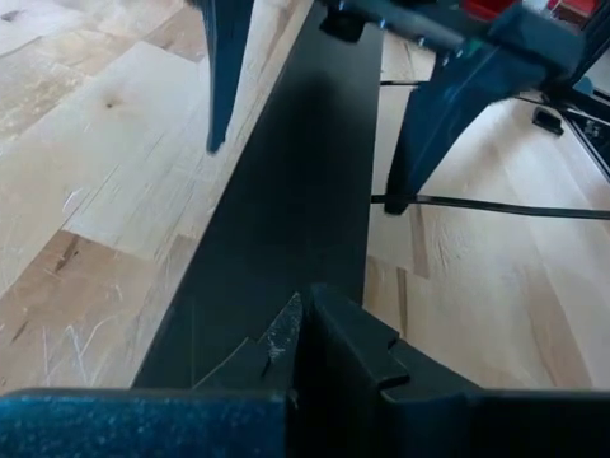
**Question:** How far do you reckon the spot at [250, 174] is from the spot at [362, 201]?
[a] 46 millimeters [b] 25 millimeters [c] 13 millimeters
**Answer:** a

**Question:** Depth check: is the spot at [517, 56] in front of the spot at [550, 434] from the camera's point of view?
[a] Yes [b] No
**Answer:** b

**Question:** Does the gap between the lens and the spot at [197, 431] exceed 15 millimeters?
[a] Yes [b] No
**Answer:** a

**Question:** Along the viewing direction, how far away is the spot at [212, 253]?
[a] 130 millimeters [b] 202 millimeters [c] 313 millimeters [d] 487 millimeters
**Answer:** a

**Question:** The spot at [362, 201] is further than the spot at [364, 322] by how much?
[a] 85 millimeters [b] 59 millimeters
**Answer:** a

